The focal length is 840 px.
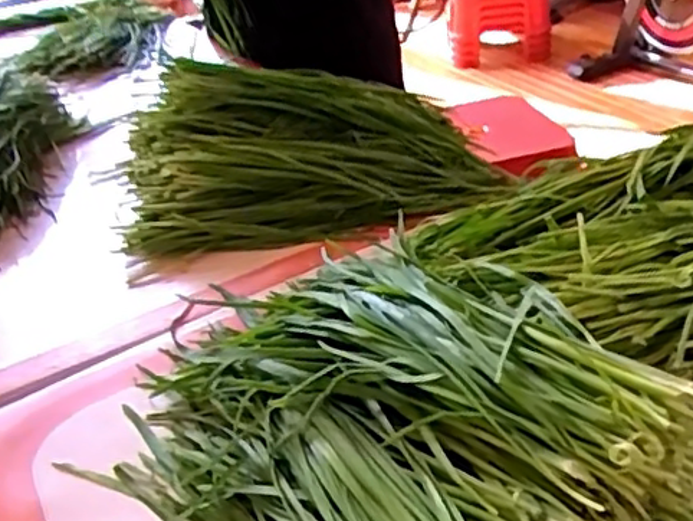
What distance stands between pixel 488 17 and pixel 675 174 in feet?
7.58

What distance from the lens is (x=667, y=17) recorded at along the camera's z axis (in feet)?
8.49

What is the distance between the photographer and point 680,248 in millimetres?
505

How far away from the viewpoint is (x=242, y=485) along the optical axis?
43.6 centimetres

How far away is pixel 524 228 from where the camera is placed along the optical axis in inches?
22.57

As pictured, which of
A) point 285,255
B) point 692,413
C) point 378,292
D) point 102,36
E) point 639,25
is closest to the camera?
point 692,413

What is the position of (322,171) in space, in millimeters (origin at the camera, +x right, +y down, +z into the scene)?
(-20, -75, 713)

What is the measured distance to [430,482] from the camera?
1.205 ft

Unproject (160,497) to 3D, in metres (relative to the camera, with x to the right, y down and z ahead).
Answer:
(-0.105, 0.134, 0.472)

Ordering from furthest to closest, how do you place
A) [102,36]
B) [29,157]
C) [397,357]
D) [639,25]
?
[639,25] > [102,36] > [29,157] > [397,357]

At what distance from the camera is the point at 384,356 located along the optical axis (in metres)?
0.41

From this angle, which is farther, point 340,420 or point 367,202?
point 367,202

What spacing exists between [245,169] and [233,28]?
40.5 centimetres

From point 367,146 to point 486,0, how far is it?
2.17 meters

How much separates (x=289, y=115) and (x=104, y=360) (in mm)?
282

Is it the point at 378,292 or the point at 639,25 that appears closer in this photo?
the point at 378,292

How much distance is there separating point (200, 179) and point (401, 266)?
264mm

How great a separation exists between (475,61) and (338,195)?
228.0 centimetres

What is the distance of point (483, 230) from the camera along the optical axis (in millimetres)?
581

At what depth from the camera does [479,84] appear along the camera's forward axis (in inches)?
107.56

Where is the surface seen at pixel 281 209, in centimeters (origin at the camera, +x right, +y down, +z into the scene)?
(-5.4, -4.3, 69.8)

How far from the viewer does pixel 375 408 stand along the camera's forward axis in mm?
417

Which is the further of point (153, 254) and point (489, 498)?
point (153, 254)
